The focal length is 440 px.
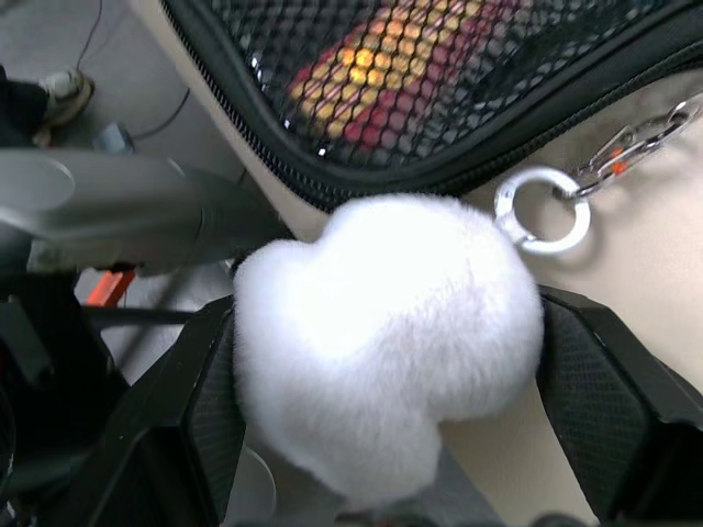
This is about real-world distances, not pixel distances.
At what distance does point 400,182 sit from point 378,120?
1.7 centimetres

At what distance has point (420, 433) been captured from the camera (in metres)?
0.074

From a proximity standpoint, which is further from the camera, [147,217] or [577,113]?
[147,217]

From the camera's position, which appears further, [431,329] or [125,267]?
[125,267]

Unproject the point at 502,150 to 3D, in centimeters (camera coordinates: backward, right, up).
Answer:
(-10.0, 3.6, 2.6)

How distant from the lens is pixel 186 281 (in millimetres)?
889

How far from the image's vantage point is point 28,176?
27.2 centimetres

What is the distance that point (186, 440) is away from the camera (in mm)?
61

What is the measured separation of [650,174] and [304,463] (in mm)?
114

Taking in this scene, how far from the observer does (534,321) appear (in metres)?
0.080

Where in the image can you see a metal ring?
[540, 208]

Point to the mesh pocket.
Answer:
(438, 65)

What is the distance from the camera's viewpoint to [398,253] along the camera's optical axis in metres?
0.078

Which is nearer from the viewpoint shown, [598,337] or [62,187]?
[598,337]

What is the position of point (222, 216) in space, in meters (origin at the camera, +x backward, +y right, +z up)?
(-0.405, -0.116, 0.044)

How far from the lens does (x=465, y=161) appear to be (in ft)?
0.324

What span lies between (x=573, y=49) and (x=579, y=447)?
0.084 meters

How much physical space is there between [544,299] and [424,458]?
39mm

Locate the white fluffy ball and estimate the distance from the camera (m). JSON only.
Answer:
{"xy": [386, 342], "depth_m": 0.071}

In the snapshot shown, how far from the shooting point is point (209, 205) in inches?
15.23
